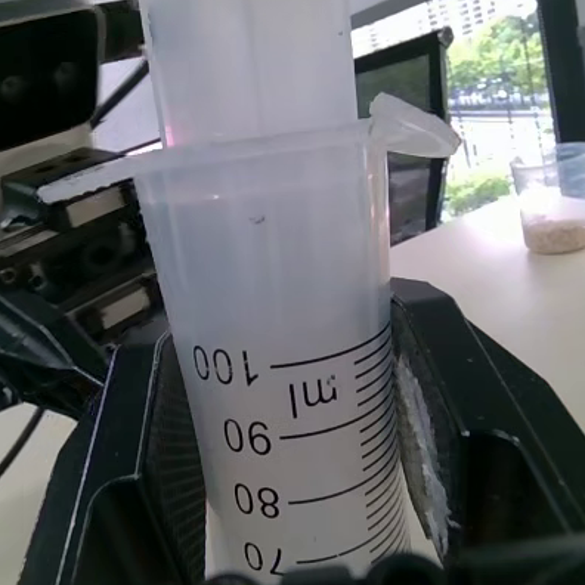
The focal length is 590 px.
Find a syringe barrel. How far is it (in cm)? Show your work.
Location: (247, 22)
Edge pixels: (148, 45), (349, 30)
Size in the image = √((349 - 148)² + (45 - 30)²) = 202 px
Real size ≈ 2.6 cm
Depth = focal length · real size / size in the image = 590 · 2.6 / 202 = 7.6 cm
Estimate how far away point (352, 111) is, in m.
0.07
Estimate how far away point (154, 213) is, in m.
0.08
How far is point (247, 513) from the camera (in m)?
0.08
